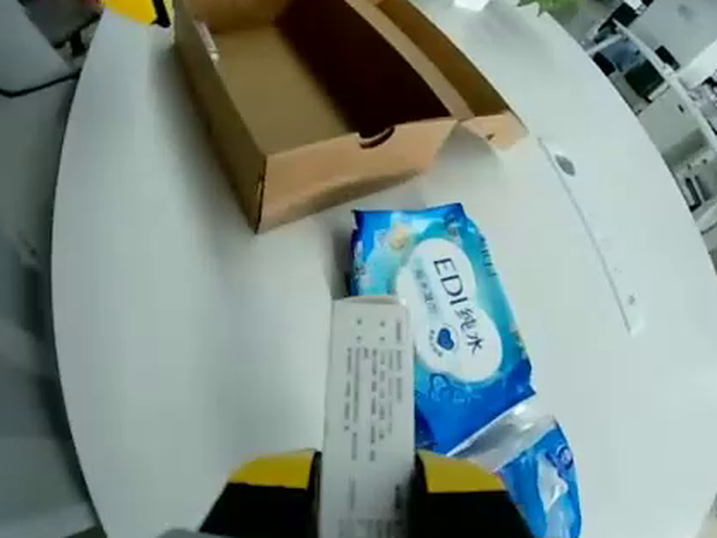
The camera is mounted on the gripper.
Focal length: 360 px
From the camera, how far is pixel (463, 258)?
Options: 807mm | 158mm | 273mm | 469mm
273mm
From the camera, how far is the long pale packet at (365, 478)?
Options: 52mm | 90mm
90mm
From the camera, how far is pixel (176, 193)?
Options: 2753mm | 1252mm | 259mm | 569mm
259mm
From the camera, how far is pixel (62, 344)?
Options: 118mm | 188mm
188mm
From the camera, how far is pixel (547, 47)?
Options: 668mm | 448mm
668mm
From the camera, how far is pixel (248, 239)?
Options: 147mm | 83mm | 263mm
263mm
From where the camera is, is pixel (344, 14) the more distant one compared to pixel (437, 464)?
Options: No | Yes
Yes
